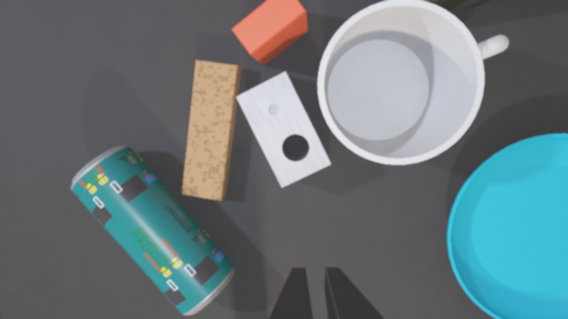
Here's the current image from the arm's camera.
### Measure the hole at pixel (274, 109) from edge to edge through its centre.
0.3 inches

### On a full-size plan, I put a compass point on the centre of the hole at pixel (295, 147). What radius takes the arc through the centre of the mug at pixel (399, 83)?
2.9 inches

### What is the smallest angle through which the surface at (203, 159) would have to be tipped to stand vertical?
90 deg

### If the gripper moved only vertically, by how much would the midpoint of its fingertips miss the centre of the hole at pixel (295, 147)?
0.9 inches

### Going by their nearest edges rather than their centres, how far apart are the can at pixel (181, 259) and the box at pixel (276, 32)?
4.7 inches

